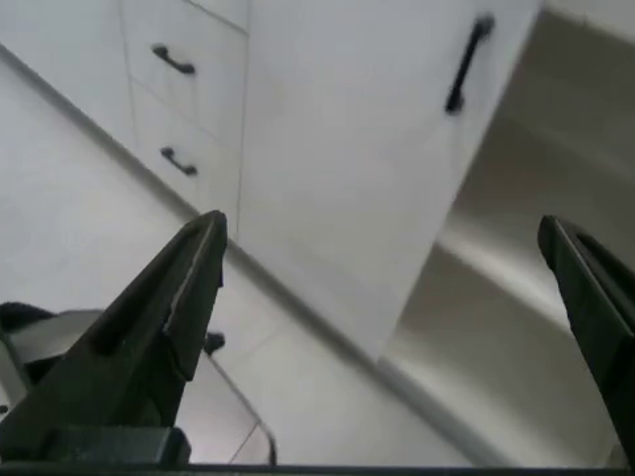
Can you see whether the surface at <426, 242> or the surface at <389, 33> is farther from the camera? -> the surface at <426, 242>
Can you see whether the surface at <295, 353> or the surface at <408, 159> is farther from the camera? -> the surface at <295, 353>
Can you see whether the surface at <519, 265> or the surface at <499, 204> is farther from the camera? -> the surface at <499, 204>
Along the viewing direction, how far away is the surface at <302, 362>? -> 84.7 centimeters
